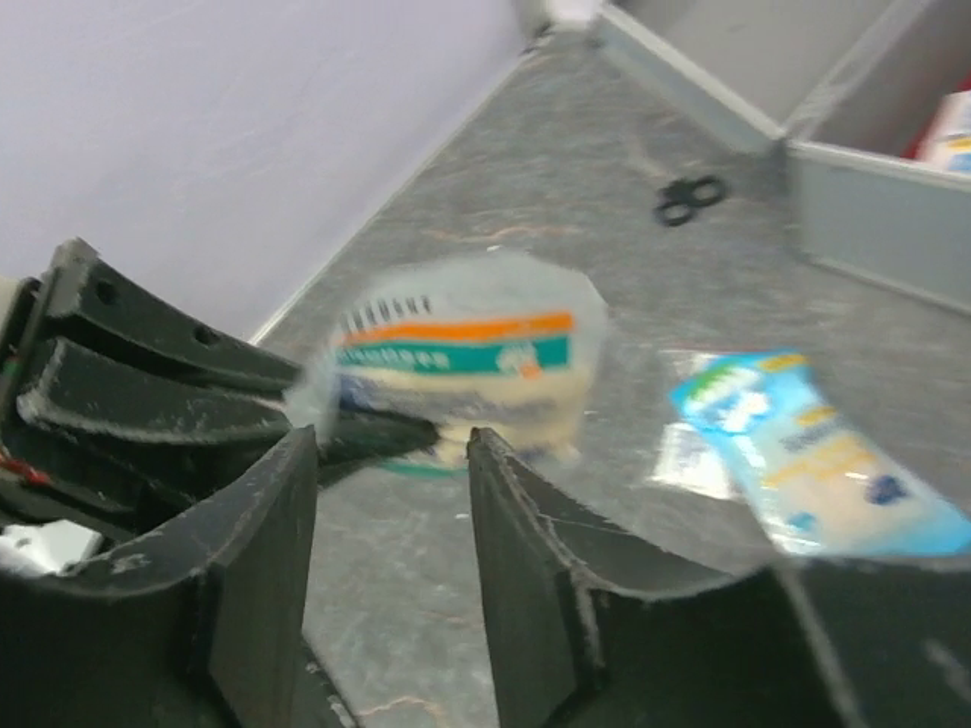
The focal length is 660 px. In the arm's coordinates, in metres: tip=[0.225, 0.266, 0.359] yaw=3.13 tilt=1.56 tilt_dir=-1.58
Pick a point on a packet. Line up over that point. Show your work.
Packet: pixel (842, 504)
Spot straight below the gripper: (666, 714)
Offset right in the picture ≈ 0.131 m
Offset up in the picture ≈ 0.100 m
Picture right, in the arm's axes = (cos(yaw), sin(yaw)) = (cos(3.13), sin(3.13)) = (-1.000, 0.012)
Picture up, in the arm's axes = (-sin(yaw), cos(yaw)) = (-0.012, -1.000)
Move = offset right * picture right + offset up * picture up = 0.131 * (-1.000, 0.012) + 0.100 * (-0.012, -1.000) = (-0.132, -0.098) m
New position = tip + move = (0.225, 0.266) + (-0.132, -0.098) = (0.093, 0.168) m
Length of the move = sqrt((-0.132)^2 + (-0.098)^2) = 0.164 m
Lined up before moving (within 0.02 m)? 0.164 >= 0.02, so no
